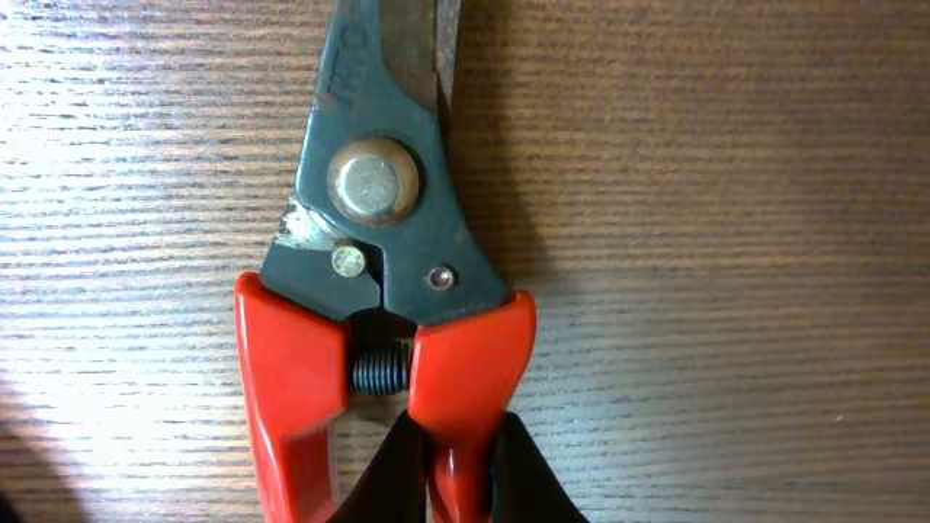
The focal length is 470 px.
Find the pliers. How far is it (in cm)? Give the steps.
Pixel: (379, 270)
Endpoints: (236, 311), (482, 255)
Size in pixels = sqrt((482 - 236)^2 + (311 - 255)^2) = 252 px
True size: about 4.1 cm
Depth = focal length * true size / size in pixels = 470 * 4.1 / 252 = 7.6 cm
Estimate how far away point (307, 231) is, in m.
0.076
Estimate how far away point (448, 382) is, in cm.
8.0
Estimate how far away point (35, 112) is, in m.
0.080
